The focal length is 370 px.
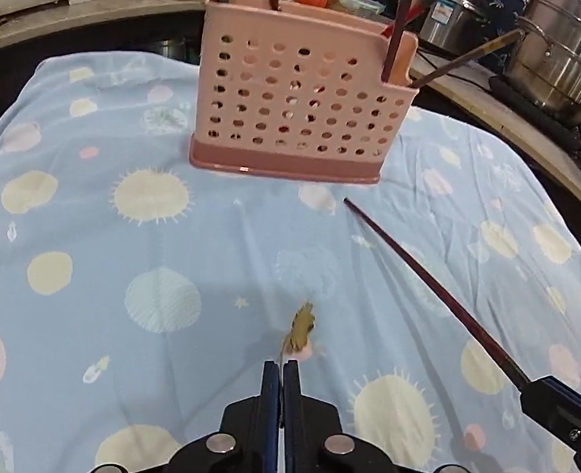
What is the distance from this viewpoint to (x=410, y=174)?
1.278 ft

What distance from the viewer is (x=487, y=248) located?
0.33m

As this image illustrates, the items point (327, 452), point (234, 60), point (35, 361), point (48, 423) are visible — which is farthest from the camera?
point (234, 60)

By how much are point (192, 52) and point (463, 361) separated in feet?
3.01

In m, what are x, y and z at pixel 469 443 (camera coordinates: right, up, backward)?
(0.117, -0.129, -0.188)

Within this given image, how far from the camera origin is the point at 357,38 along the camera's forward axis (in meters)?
0.24

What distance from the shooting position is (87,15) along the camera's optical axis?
0.47 meters

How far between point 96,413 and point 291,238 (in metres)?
0.18

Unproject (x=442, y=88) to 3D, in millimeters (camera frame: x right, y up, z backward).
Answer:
(308, 309, -663)

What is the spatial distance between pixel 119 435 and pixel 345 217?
237 millimetres

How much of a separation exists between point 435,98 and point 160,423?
770 mm

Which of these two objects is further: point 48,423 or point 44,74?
point 44,74

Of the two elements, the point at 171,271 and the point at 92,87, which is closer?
the point at 171,271

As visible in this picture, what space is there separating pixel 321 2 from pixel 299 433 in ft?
3.55

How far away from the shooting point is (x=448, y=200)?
37.2 centimetres

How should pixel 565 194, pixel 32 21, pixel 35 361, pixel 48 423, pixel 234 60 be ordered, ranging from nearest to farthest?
pixel 48 423 → pixel 35 361 → pixel 234 60 → pixel 32 21 → pixel 565 194

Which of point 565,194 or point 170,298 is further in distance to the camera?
point 565,194

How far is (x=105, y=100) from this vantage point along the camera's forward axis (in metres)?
0.36

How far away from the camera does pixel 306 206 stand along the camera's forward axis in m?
0.31

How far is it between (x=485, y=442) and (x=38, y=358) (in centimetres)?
28.3

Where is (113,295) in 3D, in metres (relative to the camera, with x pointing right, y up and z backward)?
(-0.109, -0.035, -0.206)

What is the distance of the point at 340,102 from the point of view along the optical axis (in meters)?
0.29

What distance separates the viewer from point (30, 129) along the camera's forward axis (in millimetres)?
303
